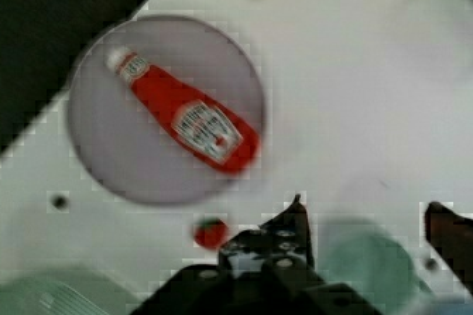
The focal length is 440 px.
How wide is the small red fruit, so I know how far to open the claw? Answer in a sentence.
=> From the image, the width of the small red fruit is estimated at 4.5 cm.
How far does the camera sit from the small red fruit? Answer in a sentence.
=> The image puts the small red fruit at a depth of 58.4 cm.
